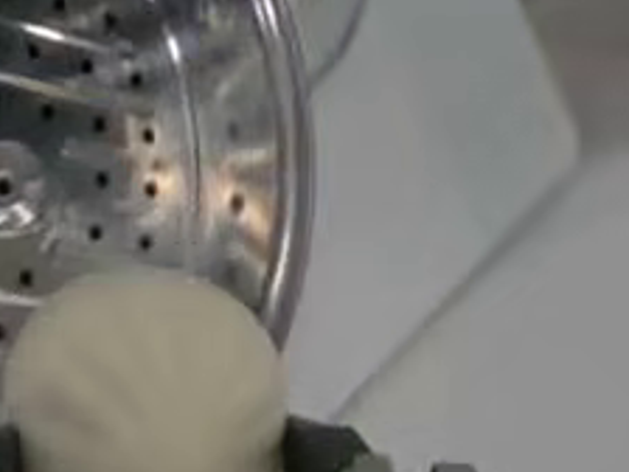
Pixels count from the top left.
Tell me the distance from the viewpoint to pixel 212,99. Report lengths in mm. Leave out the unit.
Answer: 387
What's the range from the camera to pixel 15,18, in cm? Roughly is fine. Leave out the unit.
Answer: 36
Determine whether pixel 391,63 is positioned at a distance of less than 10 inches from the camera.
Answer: No.
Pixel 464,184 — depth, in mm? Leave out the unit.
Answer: 750
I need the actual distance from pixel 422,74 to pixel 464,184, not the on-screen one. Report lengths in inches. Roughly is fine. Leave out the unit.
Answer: 4
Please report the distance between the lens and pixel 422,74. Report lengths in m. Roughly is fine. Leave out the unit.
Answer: 0.72
